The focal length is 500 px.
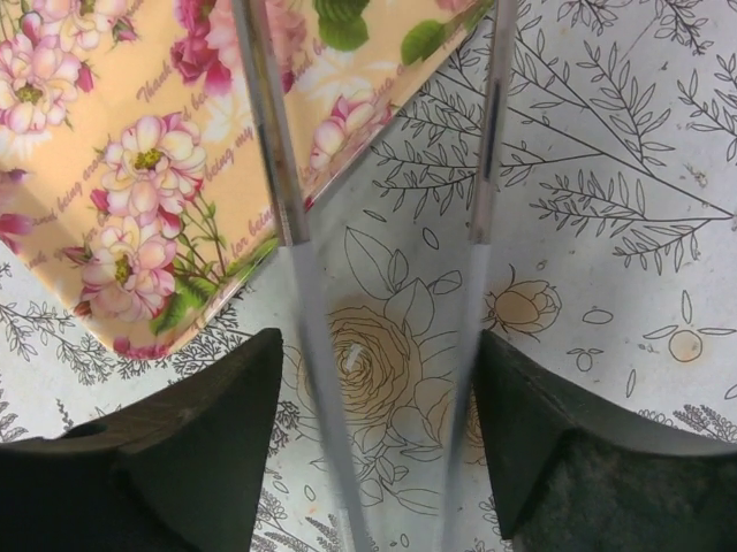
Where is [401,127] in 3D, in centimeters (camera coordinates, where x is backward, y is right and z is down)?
(-15.3, 1.0, -4.6)

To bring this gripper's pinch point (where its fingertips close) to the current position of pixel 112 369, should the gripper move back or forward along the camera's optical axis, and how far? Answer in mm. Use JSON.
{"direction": "forward", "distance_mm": 28}

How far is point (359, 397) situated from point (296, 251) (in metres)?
0.051

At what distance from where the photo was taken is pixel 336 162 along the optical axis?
142 mm

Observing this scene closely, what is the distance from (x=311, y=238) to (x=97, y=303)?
7.3 cm

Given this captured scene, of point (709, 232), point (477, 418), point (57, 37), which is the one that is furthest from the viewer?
point (57, 37)

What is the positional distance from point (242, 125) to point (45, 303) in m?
0.099

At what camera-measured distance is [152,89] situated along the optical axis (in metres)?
0.164

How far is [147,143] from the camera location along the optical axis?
166mm

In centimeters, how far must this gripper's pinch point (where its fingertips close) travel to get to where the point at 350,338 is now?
1.3

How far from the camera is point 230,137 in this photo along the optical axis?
160 mm

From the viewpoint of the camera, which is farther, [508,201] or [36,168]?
[36,168]

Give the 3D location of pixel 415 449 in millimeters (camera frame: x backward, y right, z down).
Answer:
(-157, 15, 55)

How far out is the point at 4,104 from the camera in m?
0.176

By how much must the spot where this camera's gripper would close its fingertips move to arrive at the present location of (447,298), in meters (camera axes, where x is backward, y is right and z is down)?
(-0.004, 0.022, -0.013)

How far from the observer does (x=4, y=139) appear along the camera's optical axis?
177 millimetres

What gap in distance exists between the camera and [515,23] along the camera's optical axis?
14.5 centimetres

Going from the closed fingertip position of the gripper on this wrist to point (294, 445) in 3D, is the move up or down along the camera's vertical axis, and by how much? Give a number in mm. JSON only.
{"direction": "down", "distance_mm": 37}

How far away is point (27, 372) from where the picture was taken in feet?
0.606

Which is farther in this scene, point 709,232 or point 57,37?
point 57,37

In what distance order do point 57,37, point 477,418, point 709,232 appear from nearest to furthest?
point 477,418, point 709,232, point 57,37

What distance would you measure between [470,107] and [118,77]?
4.56 inches

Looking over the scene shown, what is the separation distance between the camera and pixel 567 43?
0.143m

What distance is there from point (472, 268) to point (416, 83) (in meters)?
0.056

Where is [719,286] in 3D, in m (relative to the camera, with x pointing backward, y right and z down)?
(-0.138, 0.099, 0.003)

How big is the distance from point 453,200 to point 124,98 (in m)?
0.113

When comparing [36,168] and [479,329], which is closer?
[479,329]
